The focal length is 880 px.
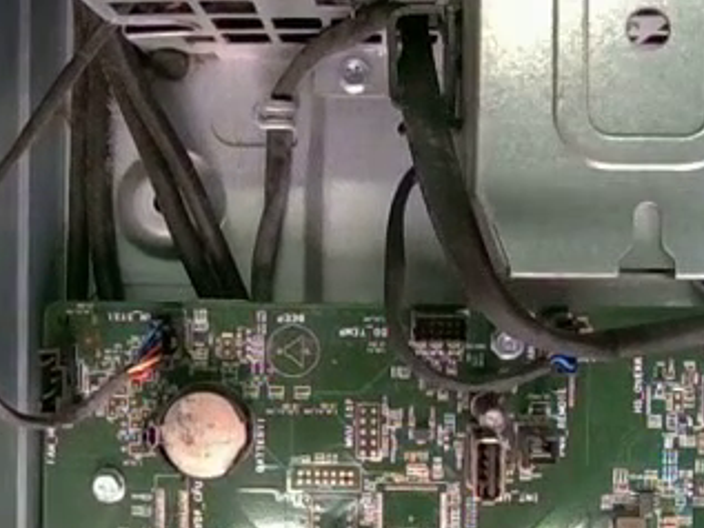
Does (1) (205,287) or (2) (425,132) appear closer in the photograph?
(2) (425,132)

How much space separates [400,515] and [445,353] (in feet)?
0.131

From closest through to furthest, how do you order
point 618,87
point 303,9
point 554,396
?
1. point 618,87
2. point 303,9
3. point 554,396

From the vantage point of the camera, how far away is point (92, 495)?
8.29 inches

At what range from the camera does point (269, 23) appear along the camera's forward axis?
19.5 cm

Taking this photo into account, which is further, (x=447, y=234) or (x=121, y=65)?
(x=121, y=65)

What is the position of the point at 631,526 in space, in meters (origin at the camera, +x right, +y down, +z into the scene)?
(0.066, 0.062, 0.205)

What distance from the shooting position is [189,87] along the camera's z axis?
22.6cm

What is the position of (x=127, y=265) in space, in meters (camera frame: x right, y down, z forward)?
(-0.058, 0.000, 0.226)

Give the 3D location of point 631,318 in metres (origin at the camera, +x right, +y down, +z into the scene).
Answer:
(0.065, 0.013, 0.205)

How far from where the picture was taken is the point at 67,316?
21.0 cm

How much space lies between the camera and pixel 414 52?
0.472 feet

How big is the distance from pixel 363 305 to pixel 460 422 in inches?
1.42

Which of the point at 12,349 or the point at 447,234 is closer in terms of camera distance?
the point at 447,234

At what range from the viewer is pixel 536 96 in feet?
0.409

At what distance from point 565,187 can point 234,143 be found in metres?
0.120

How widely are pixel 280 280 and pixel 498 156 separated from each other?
108 millimetres

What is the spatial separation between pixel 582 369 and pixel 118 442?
11.1 cm

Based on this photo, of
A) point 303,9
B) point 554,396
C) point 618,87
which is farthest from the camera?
point 554,396

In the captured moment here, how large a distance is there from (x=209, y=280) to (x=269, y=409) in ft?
0.116

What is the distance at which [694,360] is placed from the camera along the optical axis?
0.206m

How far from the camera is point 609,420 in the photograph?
206 millimetres

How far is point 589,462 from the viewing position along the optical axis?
207 mm
